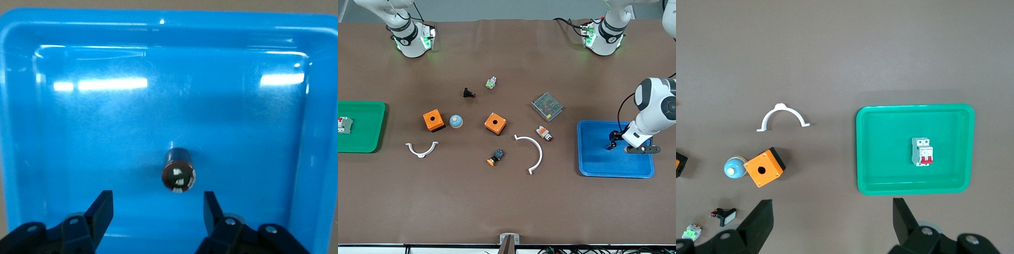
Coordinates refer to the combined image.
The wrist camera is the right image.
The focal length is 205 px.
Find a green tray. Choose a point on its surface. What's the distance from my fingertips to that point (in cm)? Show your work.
Where the fingertips would meet: at (832, 202), depth ≈ 16.4 cm
Green tray: at (866, 159), depth ≈ 61.6 cm
Ahead = object depth − fingertip depth = 61.6 − 16.4 = 45.2 cm
Right of the fingertips ≈ 7.3 cm
Down from the fingertips ≈ 3.6 cm
Straight-line distance = √(ahead² + right² + down²) = √(45.2² + 7.3² + 3.6²) = 45.9 cm
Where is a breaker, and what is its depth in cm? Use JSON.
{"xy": [922, 151], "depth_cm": 54.6}
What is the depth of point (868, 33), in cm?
55.4
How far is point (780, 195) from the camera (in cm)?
63.5
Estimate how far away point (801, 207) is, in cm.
64.2
